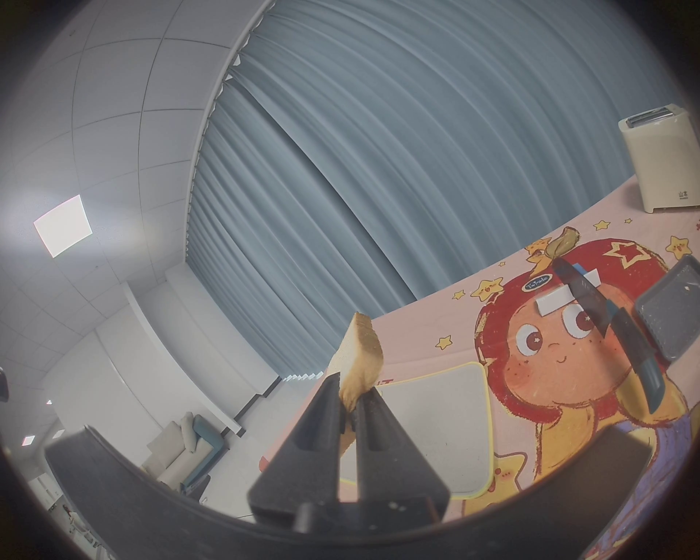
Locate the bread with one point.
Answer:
[355,362]

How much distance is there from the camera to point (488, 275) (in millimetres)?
410

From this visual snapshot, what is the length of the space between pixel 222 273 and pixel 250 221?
3.919ft

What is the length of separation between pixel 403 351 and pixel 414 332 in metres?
0.060

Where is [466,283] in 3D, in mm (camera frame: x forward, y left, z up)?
(460, -310, -8)

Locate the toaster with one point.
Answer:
[661,157]

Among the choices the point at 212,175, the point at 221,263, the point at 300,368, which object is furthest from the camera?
the point at 300,368

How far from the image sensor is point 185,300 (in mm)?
2678

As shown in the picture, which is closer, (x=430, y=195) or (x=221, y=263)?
(x=430, y=195)

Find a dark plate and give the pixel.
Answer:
(673, 306)

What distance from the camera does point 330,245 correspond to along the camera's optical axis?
47.66 inches

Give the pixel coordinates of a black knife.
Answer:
[612,321]

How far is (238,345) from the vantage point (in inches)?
116.59

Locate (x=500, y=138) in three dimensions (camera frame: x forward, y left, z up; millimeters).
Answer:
(549, -635, 600)

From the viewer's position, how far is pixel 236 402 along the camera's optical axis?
2.666 meters

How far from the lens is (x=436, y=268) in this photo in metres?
0.968

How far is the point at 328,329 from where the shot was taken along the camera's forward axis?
5.617 ft

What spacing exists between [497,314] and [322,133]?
1167 millimetres

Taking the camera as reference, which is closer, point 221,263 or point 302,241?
point 302,241

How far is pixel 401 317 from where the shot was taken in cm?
56.8

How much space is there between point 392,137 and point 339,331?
1469 mm
